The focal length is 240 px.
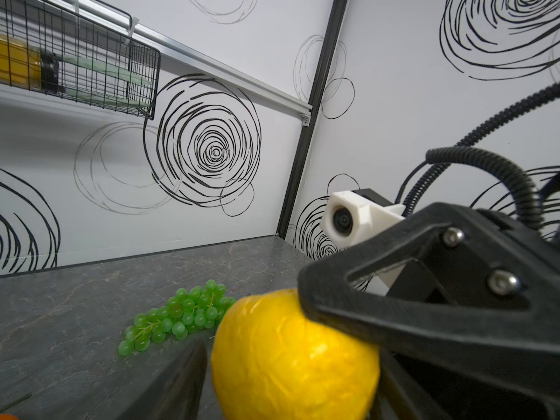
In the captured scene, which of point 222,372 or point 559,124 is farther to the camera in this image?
point 559,124

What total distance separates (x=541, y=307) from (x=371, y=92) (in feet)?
2.367

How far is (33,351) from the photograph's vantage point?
304 millimetres

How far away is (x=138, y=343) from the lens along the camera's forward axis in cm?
33.2

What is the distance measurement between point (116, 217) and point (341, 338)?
59.8cm

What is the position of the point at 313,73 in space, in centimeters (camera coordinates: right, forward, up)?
(11.0, 76.7, 41.3)

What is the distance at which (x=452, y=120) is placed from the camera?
539 mm

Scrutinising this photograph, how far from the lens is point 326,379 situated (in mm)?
60

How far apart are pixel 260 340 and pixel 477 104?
0.671 meters

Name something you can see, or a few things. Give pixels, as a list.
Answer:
- black corrugated cable (477, 154)

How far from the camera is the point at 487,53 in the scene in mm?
496

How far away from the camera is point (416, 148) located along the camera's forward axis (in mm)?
591

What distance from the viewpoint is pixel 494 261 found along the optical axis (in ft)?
0.247

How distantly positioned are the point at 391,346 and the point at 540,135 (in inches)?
24.70

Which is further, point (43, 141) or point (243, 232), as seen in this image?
point (243, 232)

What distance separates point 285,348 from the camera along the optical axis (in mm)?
63

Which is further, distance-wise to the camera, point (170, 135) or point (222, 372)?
point (170, 135)

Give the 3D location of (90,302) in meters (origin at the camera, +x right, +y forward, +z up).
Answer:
(-0.315, 0.395, -0.144)
